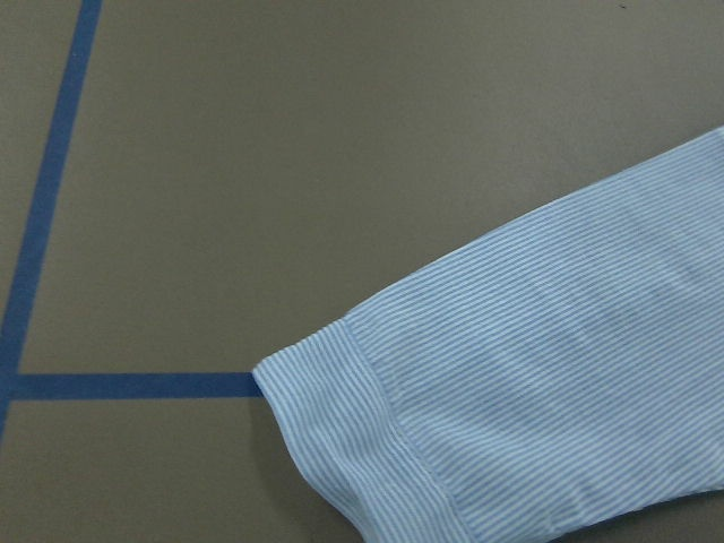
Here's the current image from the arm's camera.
Say which is more distant from the camera: the spot at column 85, row 242 or the spot at column 112, row 525.
Farther: the spot at column 85, row 242
Has the spot at column 131, row 131 got more than 500 millimetres of space between it and the camera?
no
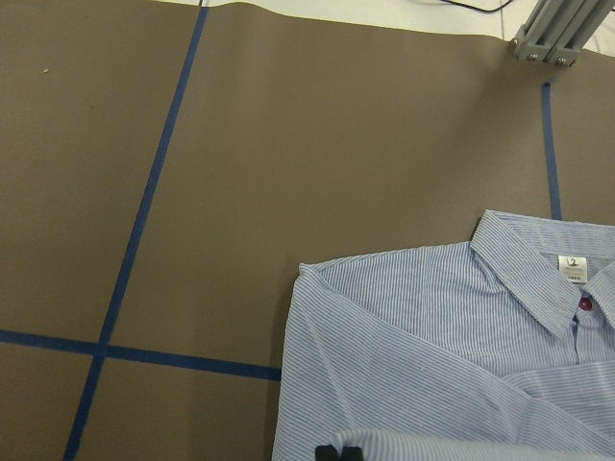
Say which is more distant from the camera: the spot at column 577, row 46 or the spot at column 551, row 410.
Farther: the spot at column 577, row 46
Has the spot at column 34, row 64 got more than 300 millimetres of space between it and the camera?
yes
